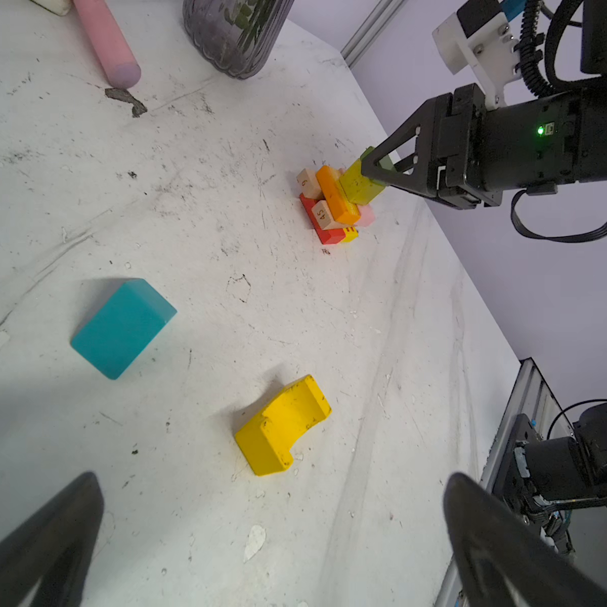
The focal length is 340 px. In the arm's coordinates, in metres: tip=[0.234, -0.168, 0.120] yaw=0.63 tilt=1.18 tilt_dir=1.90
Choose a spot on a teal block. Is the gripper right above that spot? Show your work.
Teal block: at (135, 312)
Spot straight below the gripper: (141, 524)
Error right in the image ≈ -0.031 m
Error up in the image ≈ 0.086 m
Image right, in the arm's axes = (cos(yaw), sin(yaw)) = (cos(0.63), sin(0.63)) = (0.808, 0.589)
Image up, in the arm's axes = (-sin(yaw), cos(yaw)) = (-0.589, 0.808)
Move = error right × image right + error up × image up = -0.031 × (0.808, 0.589) + 0.086 × (-0.589, 0.808) = (-0.076, 0.051) m
New position = tip + move = (0.234, -0.168) + (-0.076, 0.051) = (0.158, -0.117) m
Length of the move = √((-0.076)² + 0.051²) = 0.092 m
Lined up (within 0.02 m)? 0.092 ≥ 0.02, so no
